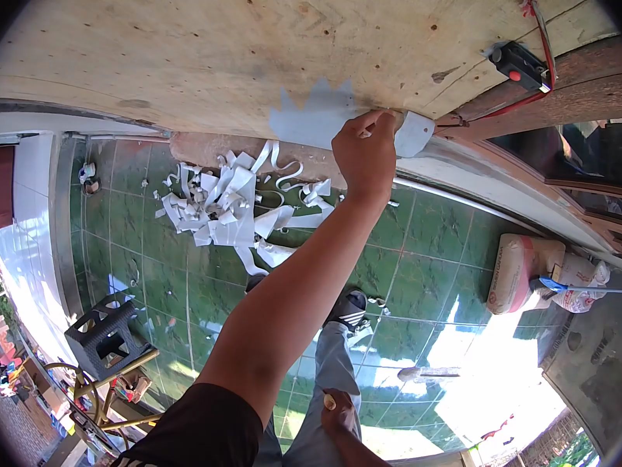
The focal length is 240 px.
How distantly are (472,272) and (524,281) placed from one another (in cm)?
29.4

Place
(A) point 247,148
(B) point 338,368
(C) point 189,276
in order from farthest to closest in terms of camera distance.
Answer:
(C) point 189,276 > (A) point 247,148 > (B) point 338,368

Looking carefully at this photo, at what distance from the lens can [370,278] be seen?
963mm

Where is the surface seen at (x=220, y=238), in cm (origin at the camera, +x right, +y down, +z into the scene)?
(-37.3, 2.2, 94.1)

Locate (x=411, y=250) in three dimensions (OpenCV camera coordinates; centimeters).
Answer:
(41.9, 7.1, 93.4)

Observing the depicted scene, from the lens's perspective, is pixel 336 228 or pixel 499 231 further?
pixel 499 231

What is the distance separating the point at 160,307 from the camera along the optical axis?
1087mm

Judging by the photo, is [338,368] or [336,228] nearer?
[336,228]

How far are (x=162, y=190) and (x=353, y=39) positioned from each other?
3.535ft

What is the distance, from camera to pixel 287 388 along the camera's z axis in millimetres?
1143

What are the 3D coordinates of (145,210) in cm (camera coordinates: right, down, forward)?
(-82.7, -11.6, 98.7)

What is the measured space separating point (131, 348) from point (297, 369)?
100.0cm

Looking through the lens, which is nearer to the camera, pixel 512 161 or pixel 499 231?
pixel 512 161

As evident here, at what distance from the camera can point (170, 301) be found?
1.066 metres

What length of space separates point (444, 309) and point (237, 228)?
101.3cm

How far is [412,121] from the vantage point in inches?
11.12

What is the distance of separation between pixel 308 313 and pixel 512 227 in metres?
1.180

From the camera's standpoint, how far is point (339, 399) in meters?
0.487

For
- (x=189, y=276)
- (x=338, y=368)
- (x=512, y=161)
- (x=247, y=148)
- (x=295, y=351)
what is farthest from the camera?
(x=189, y=276)

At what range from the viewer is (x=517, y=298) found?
0.796 meters

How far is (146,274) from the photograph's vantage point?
1.058 metres

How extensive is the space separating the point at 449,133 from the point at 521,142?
0.908m

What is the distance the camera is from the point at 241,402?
0.593ft
